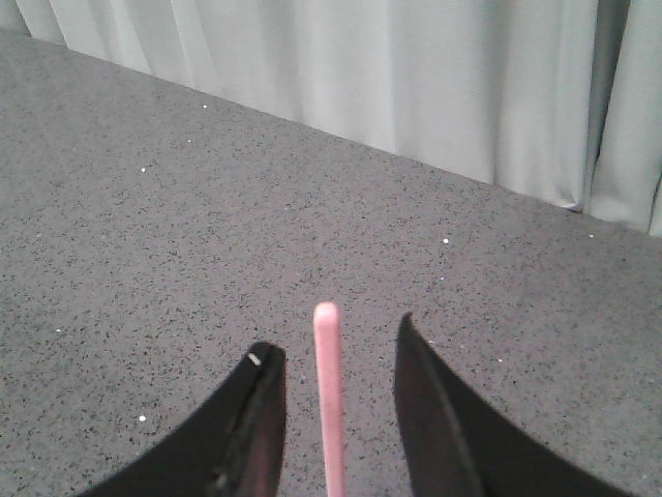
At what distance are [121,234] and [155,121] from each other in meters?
0.21

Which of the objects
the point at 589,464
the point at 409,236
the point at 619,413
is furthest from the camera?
the point at 409,236

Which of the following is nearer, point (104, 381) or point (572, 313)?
point (104, 381)

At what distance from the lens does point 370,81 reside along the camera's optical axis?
0.55m

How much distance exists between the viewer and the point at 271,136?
0.62 metres

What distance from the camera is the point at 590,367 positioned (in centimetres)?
38.1

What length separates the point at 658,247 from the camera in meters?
0.46

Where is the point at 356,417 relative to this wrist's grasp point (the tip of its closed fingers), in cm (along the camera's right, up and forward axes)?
(1.7, -9.6, 24.4)

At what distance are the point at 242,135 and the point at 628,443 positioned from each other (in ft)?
1.63

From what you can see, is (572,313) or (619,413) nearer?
(619,413)

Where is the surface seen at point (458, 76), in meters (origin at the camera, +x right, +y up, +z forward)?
(0.123, 0.151, 0.482)

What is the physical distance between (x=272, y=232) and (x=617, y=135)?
0.32 metres

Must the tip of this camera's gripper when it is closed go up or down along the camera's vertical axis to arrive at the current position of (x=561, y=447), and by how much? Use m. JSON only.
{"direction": "down", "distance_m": 0.107}

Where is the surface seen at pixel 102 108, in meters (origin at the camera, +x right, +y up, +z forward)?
(-0.303, 0.173, 0.692)

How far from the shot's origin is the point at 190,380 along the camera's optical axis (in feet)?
1.27

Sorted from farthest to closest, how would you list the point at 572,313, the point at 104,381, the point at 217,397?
1. the point at 572,313
2. the point at 104,381
3. the point at 217,397

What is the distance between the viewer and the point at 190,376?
15.36 inches

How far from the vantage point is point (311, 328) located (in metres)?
0.42

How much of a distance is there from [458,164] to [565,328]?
21.3cm

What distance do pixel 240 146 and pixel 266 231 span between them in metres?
0.16

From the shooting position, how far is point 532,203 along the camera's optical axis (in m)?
0.51

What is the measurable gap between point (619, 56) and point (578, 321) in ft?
0.68

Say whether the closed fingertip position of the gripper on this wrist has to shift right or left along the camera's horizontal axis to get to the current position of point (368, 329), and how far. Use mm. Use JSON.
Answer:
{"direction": "right", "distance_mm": 30}

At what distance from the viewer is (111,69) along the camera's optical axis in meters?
0.78

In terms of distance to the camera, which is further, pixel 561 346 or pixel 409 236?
pixel 409 236

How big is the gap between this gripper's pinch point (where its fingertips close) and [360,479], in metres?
0.25

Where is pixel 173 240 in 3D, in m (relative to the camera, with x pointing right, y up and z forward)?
(-0.151, -0.004, 0.499)
